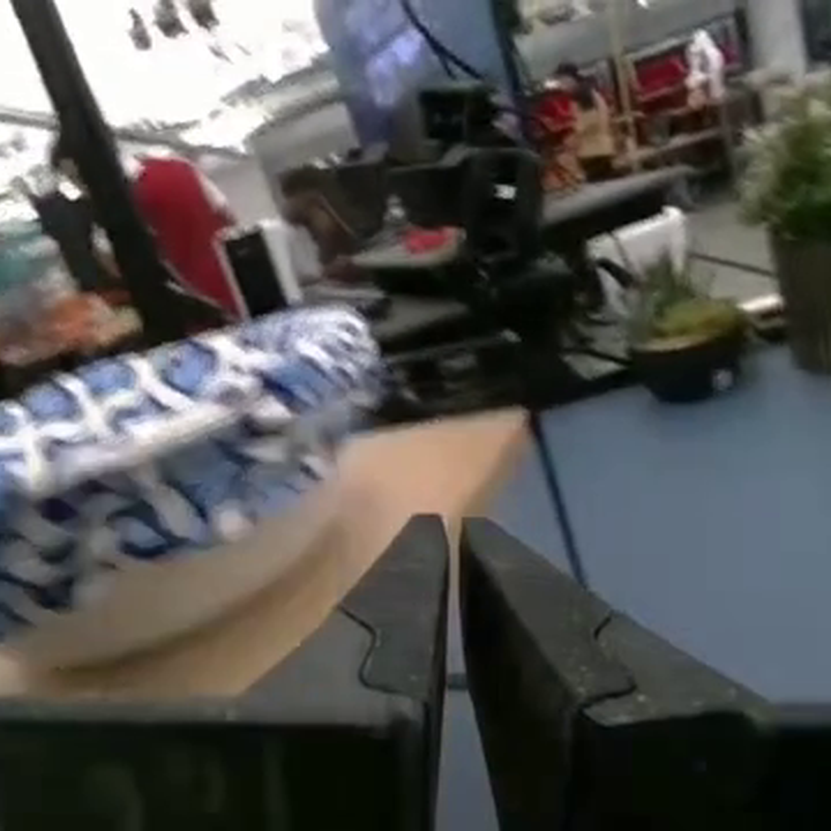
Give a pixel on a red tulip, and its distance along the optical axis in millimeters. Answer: Not in view.
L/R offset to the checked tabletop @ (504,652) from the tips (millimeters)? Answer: No checked tabletop visible.
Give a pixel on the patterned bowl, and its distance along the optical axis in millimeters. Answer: (132,472), 184 millimetres
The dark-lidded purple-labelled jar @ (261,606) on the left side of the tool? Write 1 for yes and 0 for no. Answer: Not found.
